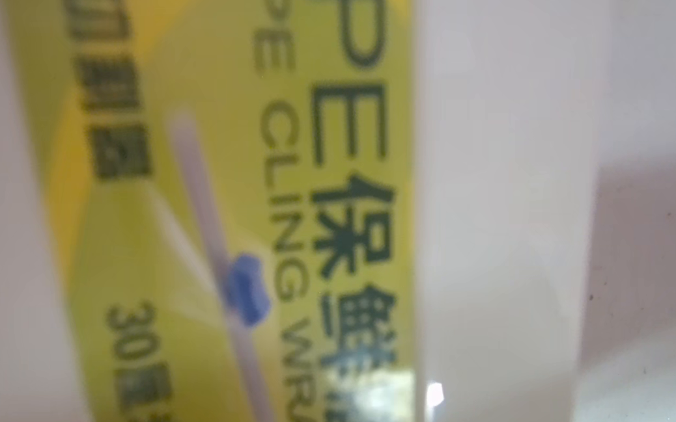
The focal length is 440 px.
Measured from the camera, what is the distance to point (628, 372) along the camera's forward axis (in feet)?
0.670

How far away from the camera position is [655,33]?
0.599ft

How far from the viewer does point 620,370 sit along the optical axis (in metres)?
0.202

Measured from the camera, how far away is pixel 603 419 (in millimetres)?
202

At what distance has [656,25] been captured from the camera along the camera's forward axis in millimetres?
183
